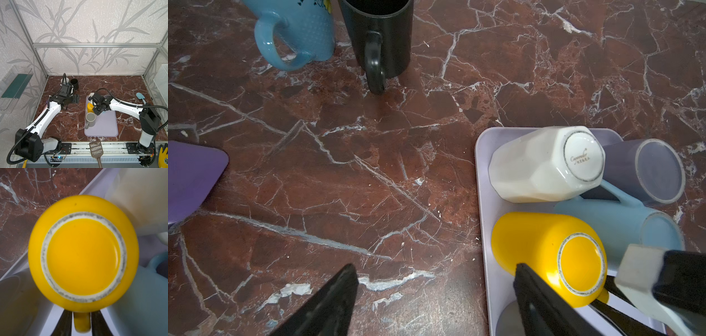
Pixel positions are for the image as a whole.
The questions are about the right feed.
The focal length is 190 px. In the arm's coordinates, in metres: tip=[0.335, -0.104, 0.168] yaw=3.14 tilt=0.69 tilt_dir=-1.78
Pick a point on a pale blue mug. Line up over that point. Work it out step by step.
Pale blue mug: pixel (604, 221)
Spot straight below the gripper: (413, 235)
Error right in the picture: about 0.214 m
Error up in the picture: about 0.017 m
Picture right, in the arm's axes = (cos(yaw), sin(yaw)) = (cos(3.14), sin(3.14)) = (-1.000, 0.002)
Picture up, in the arm's axes = (-sin(yaw), cos(yaw)) = (-0.002, -1.000)
Move = error right * picture right + error up * picture up = 0.214 * (-1.000, 0.002) + 0.017 * (-0.002, -1.000) = (-0.214, -0.017) m
Target = tip + move = (0.335, -0.104) + (-0.214, -0.017) = (0.121, -0.121) m
Distance to move = sqrt((-0.214)^2 + (-0.017)^2) = 0.215 m
Lined up to begin with (within 0.02 m)? 0.215 >= 0.02, so no
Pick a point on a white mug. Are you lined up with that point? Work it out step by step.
White mug: pixel (535, 168)
Spot straight below the gripper: (413, 235)
Error right in the picture: about 0.116 m
Error up in the picture: about 0.068 m
Picture right, in the arm's axes = (cos(yaw), sin(yaw)) = (cos(3.14), sin(3.14)) = (-1.000, 0.002)
Picture up, in the arm's axes = (-sin(yaw), cos(yaw)) = (-0.002, -1.000)
Move = error right * picture right + error up * picture up = 0.116 * (-1.000, 0.002) + 0.068 * (-0.002, -1.000) = (-0.116, -0.068) m
Target = tip + move = (0.335, -0.104) + (-0.116, -0.068) = (0.219, -0.172) m
Distance to move = sqrt((-0.116)^2 + (-0.068)^2) = 0.134 m
Lined up (within 0.02 m)? 0.134 >= 0.02, so no
